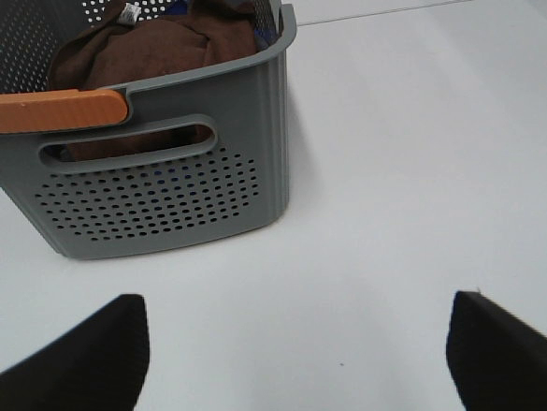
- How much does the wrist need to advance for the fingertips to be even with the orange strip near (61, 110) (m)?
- Still 0.182 metres.
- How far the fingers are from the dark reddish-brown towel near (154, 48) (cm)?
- roughly 36.9 centimetres
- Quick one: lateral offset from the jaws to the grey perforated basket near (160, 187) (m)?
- Around 0.104 metres to the left.
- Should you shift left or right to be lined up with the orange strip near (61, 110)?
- Easy: left.
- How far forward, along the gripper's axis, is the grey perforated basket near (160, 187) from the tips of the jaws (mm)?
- About 243 millimetres.
